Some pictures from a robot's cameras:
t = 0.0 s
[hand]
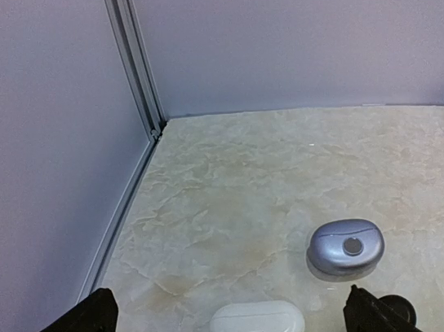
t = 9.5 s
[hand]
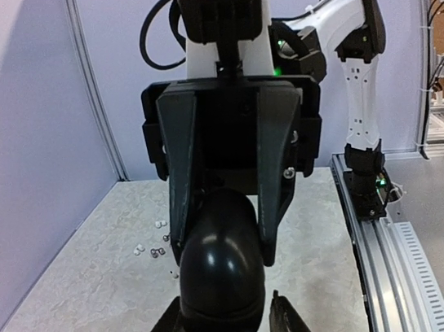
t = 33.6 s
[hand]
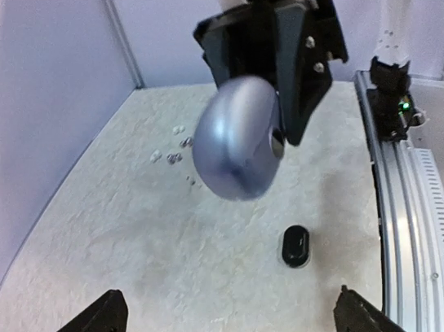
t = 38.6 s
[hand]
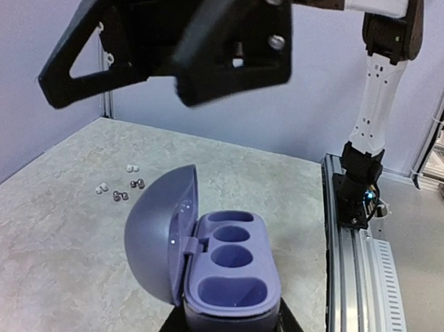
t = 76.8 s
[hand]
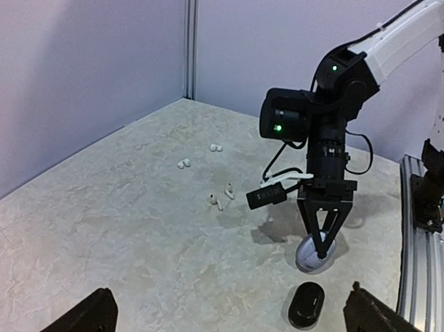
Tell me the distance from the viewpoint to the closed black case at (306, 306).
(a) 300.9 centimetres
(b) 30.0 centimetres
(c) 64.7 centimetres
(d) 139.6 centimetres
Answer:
(b)
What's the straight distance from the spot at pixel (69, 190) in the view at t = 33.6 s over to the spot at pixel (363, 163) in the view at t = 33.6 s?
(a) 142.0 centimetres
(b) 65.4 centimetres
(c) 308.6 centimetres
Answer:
(b)
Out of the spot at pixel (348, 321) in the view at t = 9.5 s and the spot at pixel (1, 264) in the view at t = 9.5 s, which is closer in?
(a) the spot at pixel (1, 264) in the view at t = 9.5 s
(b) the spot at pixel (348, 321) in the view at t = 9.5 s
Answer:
(b)
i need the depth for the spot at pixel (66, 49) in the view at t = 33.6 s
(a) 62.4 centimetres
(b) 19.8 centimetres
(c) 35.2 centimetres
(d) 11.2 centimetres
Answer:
(a)
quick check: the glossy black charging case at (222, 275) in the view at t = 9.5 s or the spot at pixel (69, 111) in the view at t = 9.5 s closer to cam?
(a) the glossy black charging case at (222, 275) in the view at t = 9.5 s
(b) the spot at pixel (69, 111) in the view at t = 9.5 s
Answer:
(a)
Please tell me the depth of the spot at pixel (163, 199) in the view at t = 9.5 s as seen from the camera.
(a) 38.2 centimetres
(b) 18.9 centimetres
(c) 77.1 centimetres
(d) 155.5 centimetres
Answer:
(c)
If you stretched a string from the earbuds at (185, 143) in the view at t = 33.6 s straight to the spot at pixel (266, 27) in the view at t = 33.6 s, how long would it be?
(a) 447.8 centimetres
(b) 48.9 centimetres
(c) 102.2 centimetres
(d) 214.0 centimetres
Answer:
(b)
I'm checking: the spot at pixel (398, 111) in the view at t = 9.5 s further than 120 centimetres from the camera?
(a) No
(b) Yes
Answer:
(a)
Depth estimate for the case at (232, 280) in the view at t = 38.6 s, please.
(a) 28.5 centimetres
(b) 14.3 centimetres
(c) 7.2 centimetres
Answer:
(c)
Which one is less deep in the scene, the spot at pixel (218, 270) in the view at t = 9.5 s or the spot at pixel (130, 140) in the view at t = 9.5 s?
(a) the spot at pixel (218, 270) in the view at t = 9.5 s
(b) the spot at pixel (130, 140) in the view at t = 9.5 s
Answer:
(a)
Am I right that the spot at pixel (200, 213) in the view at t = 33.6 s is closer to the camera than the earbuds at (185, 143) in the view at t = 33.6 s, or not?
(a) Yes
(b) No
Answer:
(a)
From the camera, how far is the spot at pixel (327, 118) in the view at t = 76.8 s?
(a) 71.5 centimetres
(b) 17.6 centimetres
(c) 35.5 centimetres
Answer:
(c)
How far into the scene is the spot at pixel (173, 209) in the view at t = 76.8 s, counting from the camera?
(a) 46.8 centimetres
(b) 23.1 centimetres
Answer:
(a)
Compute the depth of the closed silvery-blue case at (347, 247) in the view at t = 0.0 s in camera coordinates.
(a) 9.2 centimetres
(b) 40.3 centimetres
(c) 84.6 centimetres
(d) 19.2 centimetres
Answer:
(d)
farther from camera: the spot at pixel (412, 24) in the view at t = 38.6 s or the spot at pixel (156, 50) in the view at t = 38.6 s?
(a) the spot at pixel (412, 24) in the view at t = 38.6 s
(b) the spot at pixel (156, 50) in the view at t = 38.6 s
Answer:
(a)
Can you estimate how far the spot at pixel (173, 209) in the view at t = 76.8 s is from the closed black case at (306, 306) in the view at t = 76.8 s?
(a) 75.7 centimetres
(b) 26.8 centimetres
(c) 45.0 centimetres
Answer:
(b)
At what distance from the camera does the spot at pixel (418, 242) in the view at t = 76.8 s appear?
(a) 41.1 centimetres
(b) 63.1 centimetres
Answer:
(a)
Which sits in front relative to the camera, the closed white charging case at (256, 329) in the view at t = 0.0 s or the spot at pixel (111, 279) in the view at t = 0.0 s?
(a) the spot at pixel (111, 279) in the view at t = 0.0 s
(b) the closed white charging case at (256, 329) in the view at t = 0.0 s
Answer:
(b)
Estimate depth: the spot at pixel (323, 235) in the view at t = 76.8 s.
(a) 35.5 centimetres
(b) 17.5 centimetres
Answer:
(a)
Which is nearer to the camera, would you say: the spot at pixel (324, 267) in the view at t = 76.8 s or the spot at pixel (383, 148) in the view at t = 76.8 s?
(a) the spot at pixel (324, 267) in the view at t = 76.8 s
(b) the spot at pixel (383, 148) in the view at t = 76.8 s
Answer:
(a)
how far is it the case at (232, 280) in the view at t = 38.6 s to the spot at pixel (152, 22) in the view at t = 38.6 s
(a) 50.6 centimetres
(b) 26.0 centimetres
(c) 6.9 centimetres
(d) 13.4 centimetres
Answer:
(d)
